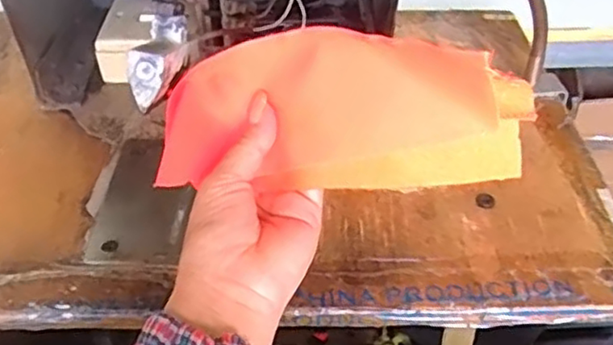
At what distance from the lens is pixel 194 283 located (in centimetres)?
32.4

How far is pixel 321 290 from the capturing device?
0.416 m

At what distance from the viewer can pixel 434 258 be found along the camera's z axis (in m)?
0.430

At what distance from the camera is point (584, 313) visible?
0.403m

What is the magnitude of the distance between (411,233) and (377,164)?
4.36 inches

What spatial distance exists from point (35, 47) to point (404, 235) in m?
0.339

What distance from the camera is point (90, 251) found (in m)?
0.437

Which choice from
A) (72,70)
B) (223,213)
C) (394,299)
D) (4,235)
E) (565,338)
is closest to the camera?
(223,213)

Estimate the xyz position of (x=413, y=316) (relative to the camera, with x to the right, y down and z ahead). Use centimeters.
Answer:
(6.7, 9.0, 40.3)

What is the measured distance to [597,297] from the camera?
40.7cm

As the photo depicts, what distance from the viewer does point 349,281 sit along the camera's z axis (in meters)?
0.421

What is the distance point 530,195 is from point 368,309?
0.163 m

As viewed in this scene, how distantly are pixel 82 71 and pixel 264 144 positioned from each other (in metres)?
0.288

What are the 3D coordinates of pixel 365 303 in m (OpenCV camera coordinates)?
(0.037, 0.082, 0.406)

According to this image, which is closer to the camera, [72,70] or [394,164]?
[394,164]

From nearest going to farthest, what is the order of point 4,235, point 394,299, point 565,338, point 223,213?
point 223,213 → point 394,299 → point 4,235 → point 565,338

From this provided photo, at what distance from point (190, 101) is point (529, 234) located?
0.250 meters

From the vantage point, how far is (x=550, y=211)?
18.31 inches

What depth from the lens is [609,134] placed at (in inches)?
37.57

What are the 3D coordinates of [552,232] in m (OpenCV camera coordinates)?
(0.172, 0.042, 0.451)

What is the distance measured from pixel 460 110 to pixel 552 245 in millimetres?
171

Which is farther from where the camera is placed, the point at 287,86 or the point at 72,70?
the point at 72,70

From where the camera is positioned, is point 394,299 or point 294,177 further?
point 394,299
